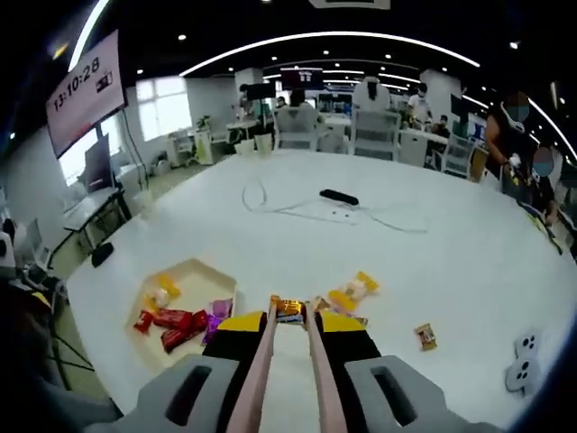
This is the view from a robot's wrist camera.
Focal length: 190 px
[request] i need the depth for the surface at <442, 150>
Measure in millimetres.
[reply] 1862mm
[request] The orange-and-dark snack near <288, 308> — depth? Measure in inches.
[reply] 4.6in
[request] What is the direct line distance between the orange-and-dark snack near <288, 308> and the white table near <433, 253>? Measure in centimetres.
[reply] 37.0cm
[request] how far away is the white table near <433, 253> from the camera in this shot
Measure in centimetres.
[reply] 32.5cm
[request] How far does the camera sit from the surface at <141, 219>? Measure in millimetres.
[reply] 518mm
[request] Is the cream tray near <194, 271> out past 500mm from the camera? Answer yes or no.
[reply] no
